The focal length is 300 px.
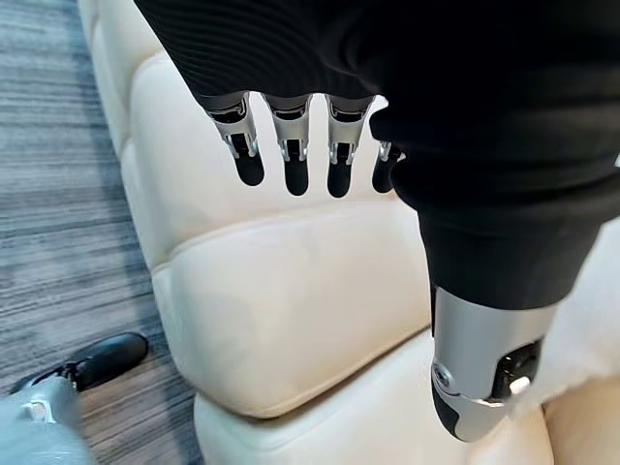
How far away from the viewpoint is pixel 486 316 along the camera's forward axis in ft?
0.20

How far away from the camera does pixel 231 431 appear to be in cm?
34.8

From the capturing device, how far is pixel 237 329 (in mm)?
298

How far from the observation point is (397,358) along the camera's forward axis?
0.40 meters

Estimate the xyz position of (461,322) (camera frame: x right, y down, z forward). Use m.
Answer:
(0.031, 0.016, 0.065)

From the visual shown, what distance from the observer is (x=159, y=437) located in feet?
1.80

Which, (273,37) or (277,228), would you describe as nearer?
(273,37)

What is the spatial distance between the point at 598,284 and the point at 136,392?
0.76m

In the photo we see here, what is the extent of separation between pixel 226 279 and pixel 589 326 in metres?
0.51

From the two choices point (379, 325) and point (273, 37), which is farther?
point (379, 325)

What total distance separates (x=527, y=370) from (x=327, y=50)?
0.260 ft

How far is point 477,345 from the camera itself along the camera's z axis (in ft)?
0.21

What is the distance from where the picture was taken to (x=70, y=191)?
0.54 meters

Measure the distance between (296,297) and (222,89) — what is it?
0.791ft

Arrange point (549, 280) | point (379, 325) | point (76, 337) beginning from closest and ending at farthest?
point (549, 280) → point (379, 325) → point (76, 337)

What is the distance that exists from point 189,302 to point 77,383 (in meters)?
0.33

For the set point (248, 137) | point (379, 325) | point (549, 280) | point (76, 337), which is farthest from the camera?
point (76, 337)

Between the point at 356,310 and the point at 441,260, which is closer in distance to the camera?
the point at 441,260

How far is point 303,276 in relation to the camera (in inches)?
12.49

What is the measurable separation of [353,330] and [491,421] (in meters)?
0.28

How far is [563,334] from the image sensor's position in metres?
0.44

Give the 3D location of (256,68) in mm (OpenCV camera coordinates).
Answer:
(-15, -46, 77)

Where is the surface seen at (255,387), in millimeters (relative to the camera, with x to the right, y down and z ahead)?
(-60, 136, 300)
